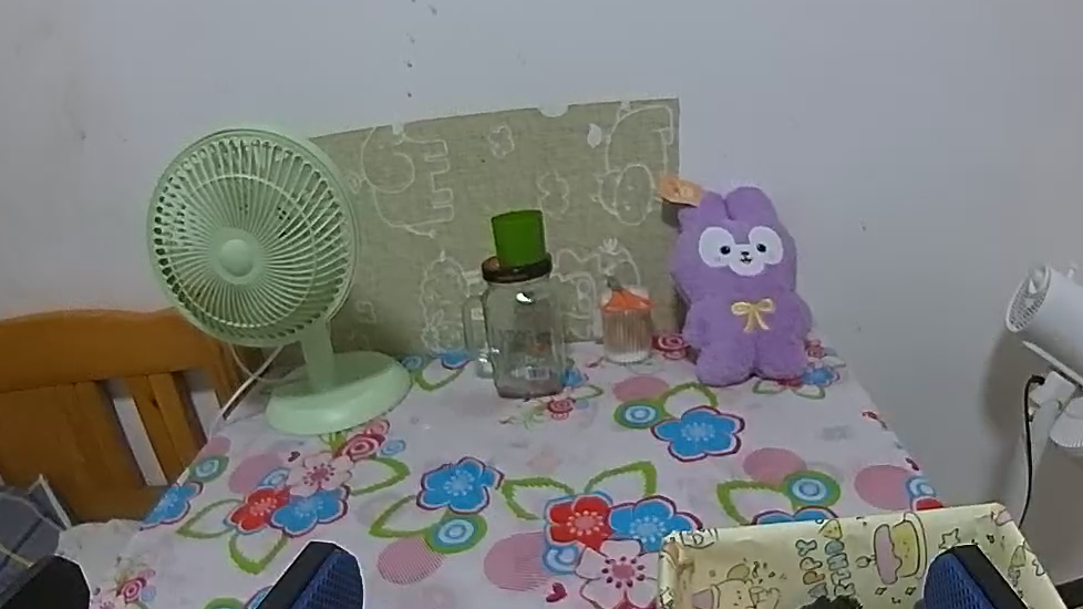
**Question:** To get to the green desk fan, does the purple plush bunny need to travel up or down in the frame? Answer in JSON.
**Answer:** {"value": "up"}

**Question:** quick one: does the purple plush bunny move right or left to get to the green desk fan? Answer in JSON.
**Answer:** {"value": "left"}

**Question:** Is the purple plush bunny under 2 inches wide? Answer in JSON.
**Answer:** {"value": false}

